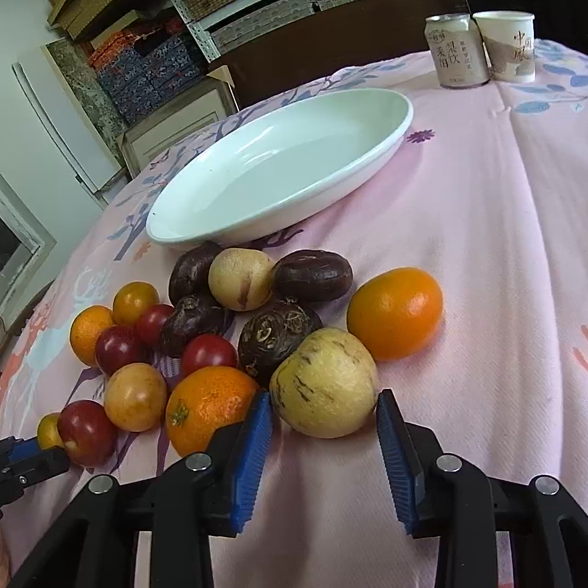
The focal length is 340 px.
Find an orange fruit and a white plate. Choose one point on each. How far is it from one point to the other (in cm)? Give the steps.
Orange fruit: pixel (394, 313), depth: about 12.1 cm
White plate: pixel (291, 162), depth: about 29.6 cm
Gap across the image: about 15.5 cm
Depth gap = 29.6 - 12.1 = 17.5 cm
Straight-line distance = sqrt(gap across the image^2 + depth gap^2) = sqrt(15.5^2 + 17.5^2) = 23.4 cm
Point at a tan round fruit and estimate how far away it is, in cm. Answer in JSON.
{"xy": [136, 394], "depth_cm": 15.8}
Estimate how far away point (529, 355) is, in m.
0.114
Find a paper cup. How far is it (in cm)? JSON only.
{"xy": [507, 60], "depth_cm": 25.1}
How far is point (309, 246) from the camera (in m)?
0.209
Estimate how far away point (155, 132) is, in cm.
114.3
